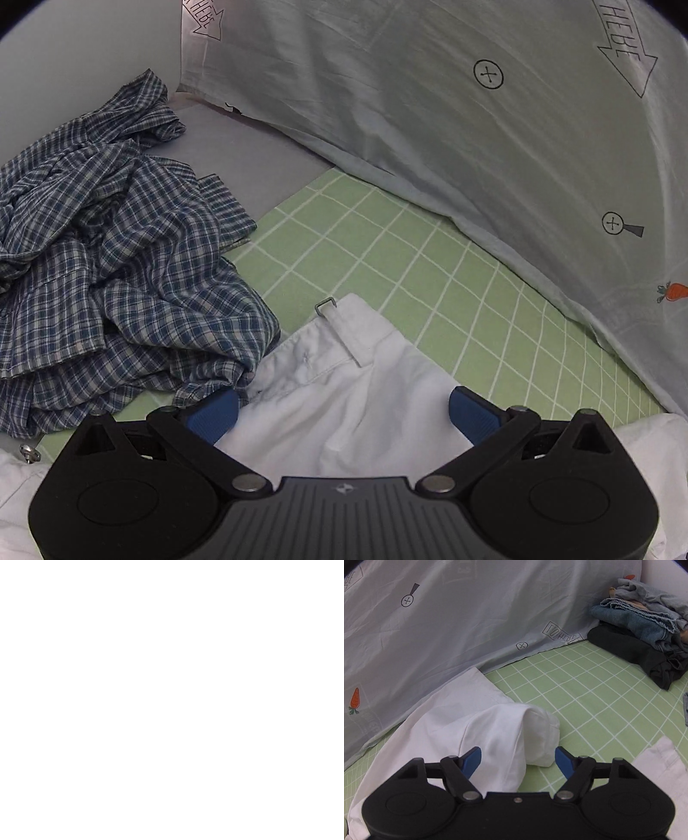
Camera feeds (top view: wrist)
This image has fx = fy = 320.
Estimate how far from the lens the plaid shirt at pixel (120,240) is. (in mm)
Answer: About 190 mm.
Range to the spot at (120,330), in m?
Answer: Maybe 0.158 m.
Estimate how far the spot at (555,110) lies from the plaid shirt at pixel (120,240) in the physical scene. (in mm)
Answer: It comes to 371 mm.
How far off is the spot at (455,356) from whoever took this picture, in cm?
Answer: That's 24.8 cm.
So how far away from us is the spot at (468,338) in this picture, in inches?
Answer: The depth is 10.3 in.
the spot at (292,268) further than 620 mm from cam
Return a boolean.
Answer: False
